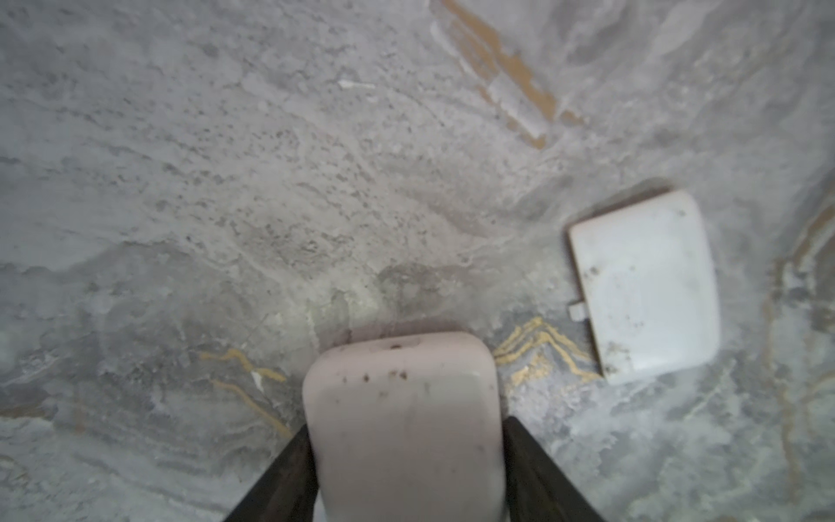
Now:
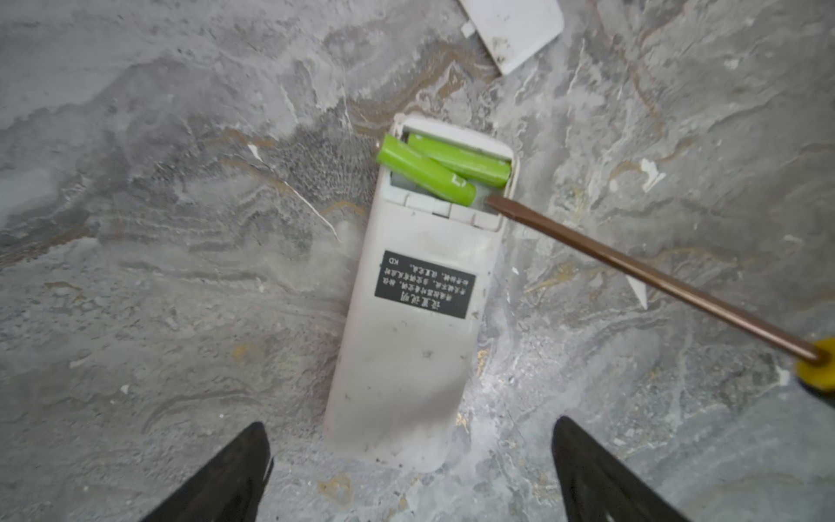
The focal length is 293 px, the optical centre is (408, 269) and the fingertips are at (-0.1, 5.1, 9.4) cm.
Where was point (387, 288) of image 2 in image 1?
out of view
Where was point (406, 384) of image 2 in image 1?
out of view
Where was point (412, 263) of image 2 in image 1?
out of view
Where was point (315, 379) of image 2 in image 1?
out of view
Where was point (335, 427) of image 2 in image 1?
out of view
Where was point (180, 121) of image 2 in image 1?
[173, 323]
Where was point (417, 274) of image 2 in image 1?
out of view
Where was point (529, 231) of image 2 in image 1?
out of view
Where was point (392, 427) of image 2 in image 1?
out of view
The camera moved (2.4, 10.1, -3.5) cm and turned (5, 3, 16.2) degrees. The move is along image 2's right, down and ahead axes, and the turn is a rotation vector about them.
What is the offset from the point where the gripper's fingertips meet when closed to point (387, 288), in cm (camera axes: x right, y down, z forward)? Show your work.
In image 1: out of view, so can't triangulate
Estimated depth: about 11.5 cm
Right of the camera = (x - centre x) * depth / focal length = (387 - 408) * 11.5 / 293 = -0.8 cm
Down from the camera = (y - centre y) * depth / focal length = (288 - 269) * 11.5 / 293 = 0.7 cm
Offset = (right, down, depth) - fingertips = (-0.8, 0.7, 11.5) - (-0.1, 5.1, 9.4) = (-0.7, -4.4, 2.1) cm
Would the fingertips close on that exact spot? no
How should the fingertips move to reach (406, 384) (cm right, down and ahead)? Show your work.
In image 1: out of view, so can't triangulate
Estimated depth: about 11.8 cm
Right of the camera: about -0.1 cm
Down from the camera: about 4.3 cm
Offset = (right, down, depth) - fingertips = (-0.1, 4.3, 11.8) - (-0.1, 5.1, 9.4) = (0.0, -0.8, 2.4) cm
Would the fingertips close on that exact spot? no
